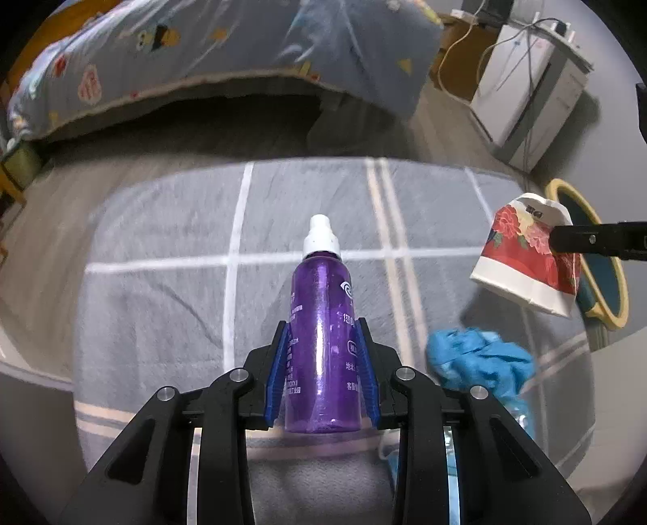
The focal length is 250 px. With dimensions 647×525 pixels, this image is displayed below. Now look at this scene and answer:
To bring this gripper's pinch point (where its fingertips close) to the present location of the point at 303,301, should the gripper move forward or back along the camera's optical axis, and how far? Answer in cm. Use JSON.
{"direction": "back", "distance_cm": 2.3}

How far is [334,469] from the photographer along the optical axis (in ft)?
0.37

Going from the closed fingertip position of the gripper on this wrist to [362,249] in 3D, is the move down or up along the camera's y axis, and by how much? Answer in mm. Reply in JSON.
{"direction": "up", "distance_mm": 48}

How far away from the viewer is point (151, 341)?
0.14m

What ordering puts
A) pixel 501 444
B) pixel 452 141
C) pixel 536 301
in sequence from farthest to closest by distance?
pixel 452 141, pixel 536 301, pixel 501 444

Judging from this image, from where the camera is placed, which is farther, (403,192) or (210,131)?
(210,131)

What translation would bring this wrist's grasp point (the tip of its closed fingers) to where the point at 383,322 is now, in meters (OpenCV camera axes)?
(0.040, 0.003, 0.031)

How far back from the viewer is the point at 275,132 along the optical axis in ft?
2.00

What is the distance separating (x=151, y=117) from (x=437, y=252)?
1.03 metres

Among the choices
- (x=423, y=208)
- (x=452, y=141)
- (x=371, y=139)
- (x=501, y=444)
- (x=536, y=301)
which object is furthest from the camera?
(x=452, y=141)

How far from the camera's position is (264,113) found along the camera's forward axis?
0.66 meters

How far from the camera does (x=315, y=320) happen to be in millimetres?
102

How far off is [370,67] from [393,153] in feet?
0.95

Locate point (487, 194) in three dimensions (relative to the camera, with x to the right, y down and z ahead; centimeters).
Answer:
(19.0, -8.5, 23.6)

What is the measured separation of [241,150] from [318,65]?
0.992ft

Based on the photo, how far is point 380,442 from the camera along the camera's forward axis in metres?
0.12

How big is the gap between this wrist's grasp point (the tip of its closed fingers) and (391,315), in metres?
0.06

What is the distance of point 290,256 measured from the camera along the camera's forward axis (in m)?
0.18

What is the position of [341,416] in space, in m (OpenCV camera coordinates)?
(0.006, 0.056, 0.081)

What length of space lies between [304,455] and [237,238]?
0.16 metres

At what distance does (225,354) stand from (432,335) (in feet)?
0.43

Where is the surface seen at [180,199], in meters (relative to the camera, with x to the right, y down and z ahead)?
(-0.128, -0.060, 0.189)

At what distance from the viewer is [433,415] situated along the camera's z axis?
0.187ft

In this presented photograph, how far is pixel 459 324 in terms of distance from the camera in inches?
6.47

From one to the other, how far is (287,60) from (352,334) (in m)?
0.51

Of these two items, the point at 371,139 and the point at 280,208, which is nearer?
the point at 280,208

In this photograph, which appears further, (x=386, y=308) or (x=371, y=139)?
(x=371, y=139)
